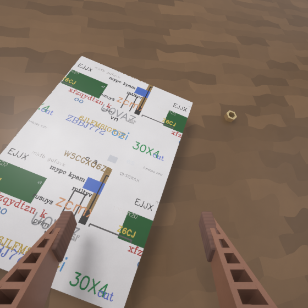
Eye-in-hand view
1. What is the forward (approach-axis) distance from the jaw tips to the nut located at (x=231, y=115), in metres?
The nut located at (x=231, y=115): 0.158 metres.
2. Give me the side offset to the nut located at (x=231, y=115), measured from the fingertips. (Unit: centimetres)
Just about 11.5 centimetres right.
